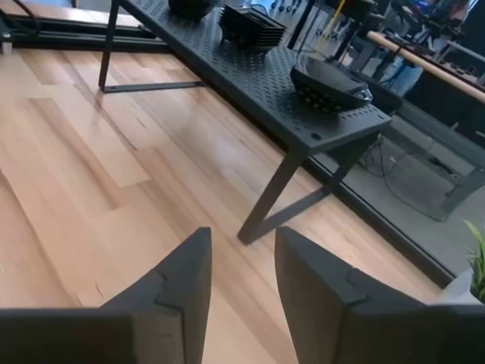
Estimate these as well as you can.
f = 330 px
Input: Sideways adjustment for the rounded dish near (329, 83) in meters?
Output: right: 0.108 m
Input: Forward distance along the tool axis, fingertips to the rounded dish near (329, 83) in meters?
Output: 0.260 m
